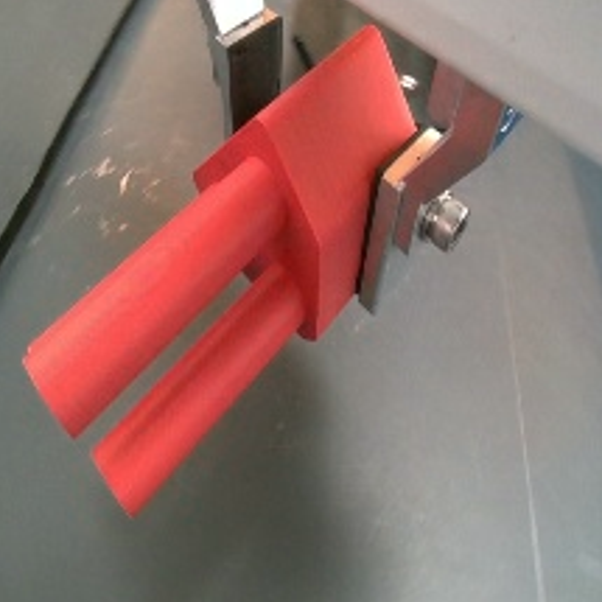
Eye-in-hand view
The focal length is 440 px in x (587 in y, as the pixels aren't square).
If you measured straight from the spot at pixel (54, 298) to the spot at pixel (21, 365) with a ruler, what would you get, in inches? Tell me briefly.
Approximately 1.1 inches.
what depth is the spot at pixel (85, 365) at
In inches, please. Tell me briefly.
That's 3.6 inches.
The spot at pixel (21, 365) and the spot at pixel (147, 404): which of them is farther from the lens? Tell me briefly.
The spot at pixel (21, 365) is deeper.
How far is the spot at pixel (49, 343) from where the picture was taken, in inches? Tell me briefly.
I'd estimate 3.6 inches.
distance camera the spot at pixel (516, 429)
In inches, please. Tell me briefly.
Estimated at 7.8 inches.
